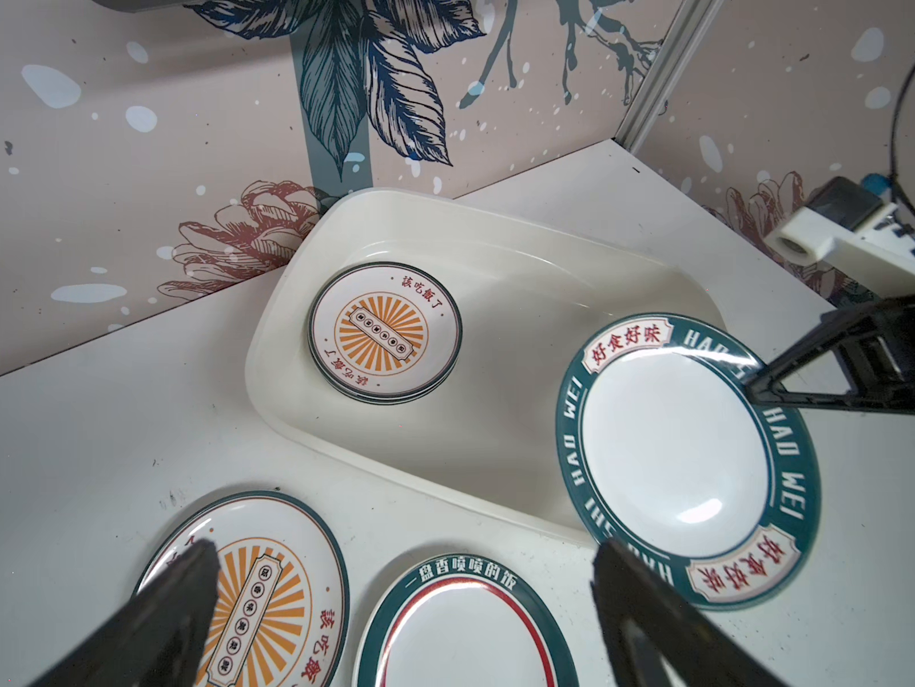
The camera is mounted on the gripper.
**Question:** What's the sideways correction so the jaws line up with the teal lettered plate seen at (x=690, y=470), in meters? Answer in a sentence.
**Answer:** Lining my fingers up with the teal lettered plate seen at (x=690, y=470) takes a sideways move of 0.201 meters to the right.

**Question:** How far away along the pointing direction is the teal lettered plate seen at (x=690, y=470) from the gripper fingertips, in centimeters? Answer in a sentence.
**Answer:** Moving straight along its axis, the tool tip reaches the level of the teal lettered plate seen at (x=690, y=470) after 13.6 centimeters.

